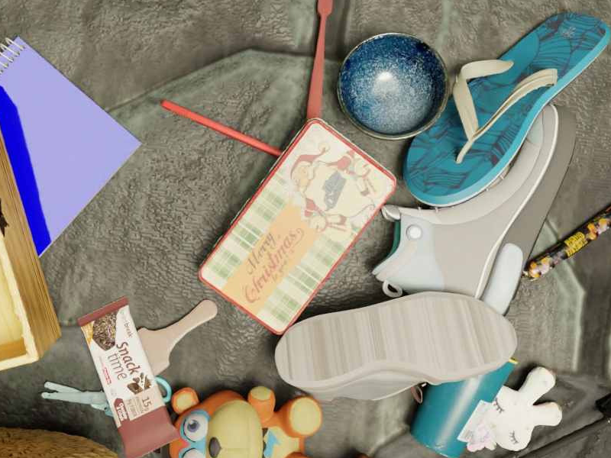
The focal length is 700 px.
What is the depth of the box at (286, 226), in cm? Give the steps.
Edge pixels: (357, 147), (237, 306)
Actual span across the view ≈ 20.6 cm
Apparent span = √((357 - 237)² + (306 - 147)²) = 199 px
Depth = focal length · actual span / apparent span = 700 · 20.6 / 199 = 72.5 cm
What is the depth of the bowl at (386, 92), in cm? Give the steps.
Edge pixels: (337, 85), (448, 85)
Actual span across the view ≈ 11.8 cm
Apparent span = 448 - 337 = 111 px
Depth = focal length · actual span / apparent span = 700 · 11.8 / 111 = 74.4 cm
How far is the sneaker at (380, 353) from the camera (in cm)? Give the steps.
Edge pixels: (278, 373), (509, 321)
Actual span across the view ≈ 24.3 cm
Apparent span = √((509 - 278)² + (373 - 321)²) = 237 px
Depth = focal length · actual span / apparent span = 700 · 24.3 / 237 = 71.8 cm
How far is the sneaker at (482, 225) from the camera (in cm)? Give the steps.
Edge pixels: (548, 104), (468, 296)
Actual span across the view ≈ 22.2 cm
Apparent span = √((548 - 468)² + (296 - 104)²) = 208 px
Depth = focal length · actual span / apparent span = 700 · 22.2 / 208 = 74.7 cm
